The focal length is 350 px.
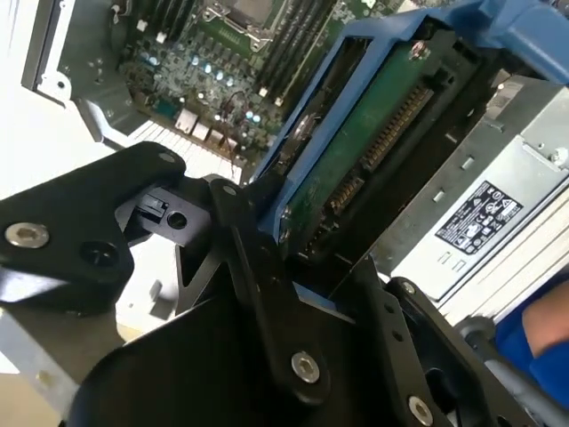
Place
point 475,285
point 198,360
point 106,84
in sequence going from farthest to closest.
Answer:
point 475,285
point 106,84
point 198,360

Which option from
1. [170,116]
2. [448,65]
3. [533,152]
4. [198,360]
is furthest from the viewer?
[170,116]

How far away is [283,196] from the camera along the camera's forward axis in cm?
13.2

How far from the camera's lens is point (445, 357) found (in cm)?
9.6

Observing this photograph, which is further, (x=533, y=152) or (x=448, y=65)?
(x=533, y=152)

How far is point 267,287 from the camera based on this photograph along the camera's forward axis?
7.7cm

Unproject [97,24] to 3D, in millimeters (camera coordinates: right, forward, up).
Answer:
(-160, 296, 164)

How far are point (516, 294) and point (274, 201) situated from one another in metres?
0.618

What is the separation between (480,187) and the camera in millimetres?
300

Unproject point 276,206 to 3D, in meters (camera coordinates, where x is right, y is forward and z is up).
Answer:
(-0.003, 0.132, 0.004)

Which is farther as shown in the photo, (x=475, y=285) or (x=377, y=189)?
(x=475, y=285)

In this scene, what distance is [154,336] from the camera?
2.47 inches

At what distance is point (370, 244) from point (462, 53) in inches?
2.26

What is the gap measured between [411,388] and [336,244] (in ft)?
0.154

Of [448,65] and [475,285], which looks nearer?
[448,65]

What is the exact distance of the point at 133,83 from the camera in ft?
1.267

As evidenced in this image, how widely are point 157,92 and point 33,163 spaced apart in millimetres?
206

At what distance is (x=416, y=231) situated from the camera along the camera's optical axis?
0.337 meters

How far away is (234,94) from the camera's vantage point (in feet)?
1.280

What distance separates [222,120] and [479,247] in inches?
11.87

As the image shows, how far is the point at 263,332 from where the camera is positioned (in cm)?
6.6

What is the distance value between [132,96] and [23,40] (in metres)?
0.149

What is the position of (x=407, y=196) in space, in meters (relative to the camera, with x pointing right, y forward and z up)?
(0.036, 0.102, 0.006)
